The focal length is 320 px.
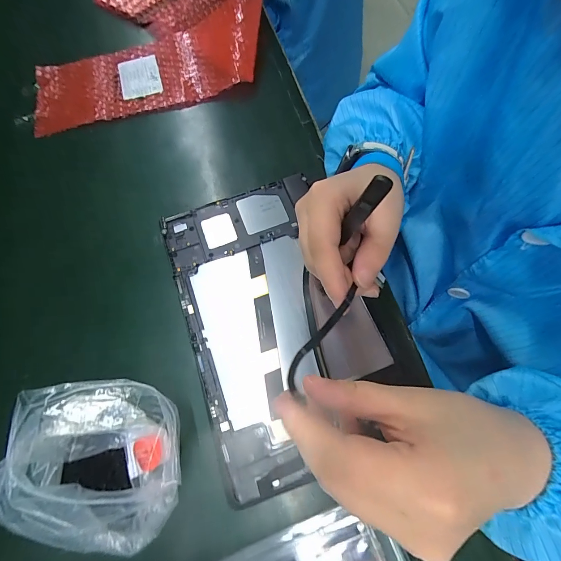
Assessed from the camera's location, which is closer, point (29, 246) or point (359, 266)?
point (359, 266)

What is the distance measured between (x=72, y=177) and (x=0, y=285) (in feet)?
0.623

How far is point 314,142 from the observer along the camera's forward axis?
371mm

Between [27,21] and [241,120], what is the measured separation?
0.567 meters

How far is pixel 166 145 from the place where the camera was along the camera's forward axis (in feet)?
1.236

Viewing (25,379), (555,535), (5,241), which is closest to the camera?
(555,535)

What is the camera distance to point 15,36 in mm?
613

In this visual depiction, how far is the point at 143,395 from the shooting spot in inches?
9.83

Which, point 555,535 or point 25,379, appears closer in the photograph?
point 555,535

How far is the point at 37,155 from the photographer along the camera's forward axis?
0.365 m

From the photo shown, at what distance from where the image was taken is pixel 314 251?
0.618 feet

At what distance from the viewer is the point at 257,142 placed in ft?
1.221

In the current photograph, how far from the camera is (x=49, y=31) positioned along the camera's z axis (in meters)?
0.607

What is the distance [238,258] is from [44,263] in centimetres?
32.6

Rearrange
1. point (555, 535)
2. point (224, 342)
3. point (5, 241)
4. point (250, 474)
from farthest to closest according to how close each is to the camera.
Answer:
1. point (5, 241)
2. point (224, 342)
3. point (250, 474)
4. point (555, 535)

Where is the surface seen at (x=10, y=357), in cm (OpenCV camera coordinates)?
(-38.5, 10.8, 46.7)

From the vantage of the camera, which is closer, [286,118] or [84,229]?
[286,118]

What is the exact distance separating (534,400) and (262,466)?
7.07 inches

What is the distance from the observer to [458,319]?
0.332 metres

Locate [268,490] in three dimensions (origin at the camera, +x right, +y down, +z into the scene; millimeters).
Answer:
(-8, 145, 233)

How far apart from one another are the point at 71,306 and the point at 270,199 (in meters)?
0.365

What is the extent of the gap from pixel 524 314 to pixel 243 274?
241mm

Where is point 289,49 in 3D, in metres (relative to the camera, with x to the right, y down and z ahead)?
(0.019, -0.489, 0.654)
